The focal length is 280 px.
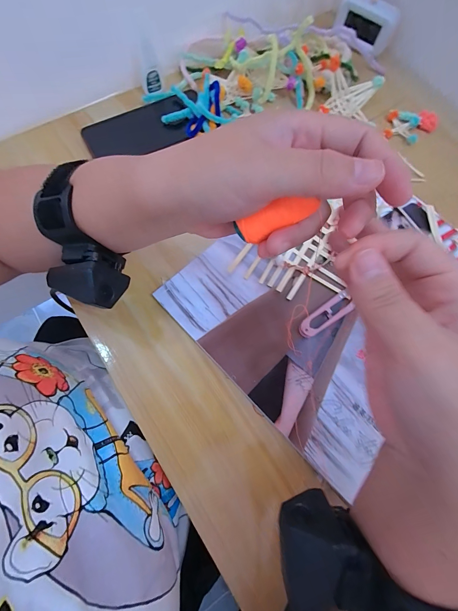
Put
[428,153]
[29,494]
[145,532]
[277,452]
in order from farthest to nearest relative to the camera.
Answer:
[428,153] > [277,452] > [145,532] > [29,494]

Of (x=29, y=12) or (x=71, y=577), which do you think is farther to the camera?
(x=29, y=12)

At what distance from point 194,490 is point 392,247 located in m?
0.255

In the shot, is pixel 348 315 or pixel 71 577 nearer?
pixel 71 577

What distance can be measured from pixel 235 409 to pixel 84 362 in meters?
0.167

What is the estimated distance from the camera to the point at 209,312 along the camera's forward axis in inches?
11.58

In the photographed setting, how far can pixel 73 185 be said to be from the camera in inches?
7.43

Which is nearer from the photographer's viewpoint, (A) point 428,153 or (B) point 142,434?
(B) point 142,434

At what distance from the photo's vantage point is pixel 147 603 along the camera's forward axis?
164 millimetres

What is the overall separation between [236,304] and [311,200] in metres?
0.162

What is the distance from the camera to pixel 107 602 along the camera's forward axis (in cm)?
14.9

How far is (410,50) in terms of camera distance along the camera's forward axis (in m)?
0.543

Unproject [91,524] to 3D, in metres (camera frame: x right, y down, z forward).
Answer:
(-0.083, 0.132, 0.168)

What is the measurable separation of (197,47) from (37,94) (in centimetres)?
23.1

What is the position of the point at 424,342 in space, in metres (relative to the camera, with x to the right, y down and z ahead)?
(0.080, 0.015, 0.114)

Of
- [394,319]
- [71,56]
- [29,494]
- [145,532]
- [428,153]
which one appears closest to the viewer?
[394,319]

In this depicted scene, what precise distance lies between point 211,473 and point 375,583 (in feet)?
0.477

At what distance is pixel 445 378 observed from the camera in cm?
11.3

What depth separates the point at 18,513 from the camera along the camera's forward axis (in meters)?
0.141

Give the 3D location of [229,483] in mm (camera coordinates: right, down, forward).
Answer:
(1, 161, 251)

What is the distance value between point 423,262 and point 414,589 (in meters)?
0.155

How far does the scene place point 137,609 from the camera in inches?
6.22

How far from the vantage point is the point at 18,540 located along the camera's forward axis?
0.136 m
